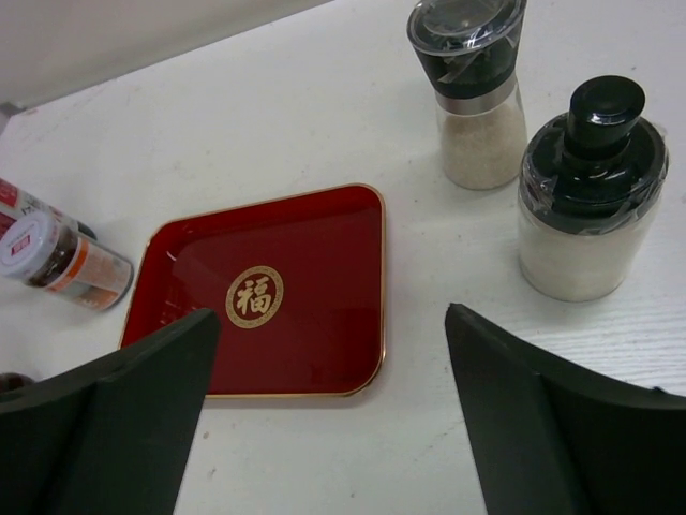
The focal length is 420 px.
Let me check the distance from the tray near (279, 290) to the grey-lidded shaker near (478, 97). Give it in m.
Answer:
Looks like 0.205 metres.
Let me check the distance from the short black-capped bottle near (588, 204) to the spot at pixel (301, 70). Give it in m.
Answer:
Looks like 0.378 metres.
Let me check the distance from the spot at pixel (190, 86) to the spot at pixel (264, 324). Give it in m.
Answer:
Looks like 0.368 metres.
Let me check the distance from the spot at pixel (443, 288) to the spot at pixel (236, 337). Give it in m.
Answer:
Looks like 0.170 metres.
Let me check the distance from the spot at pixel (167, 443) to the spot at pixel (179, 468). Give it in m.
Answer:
Looks like 0.012 metres.
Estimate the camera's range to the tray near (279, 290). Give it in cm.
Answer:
Estimated at 34.7 centimetres.
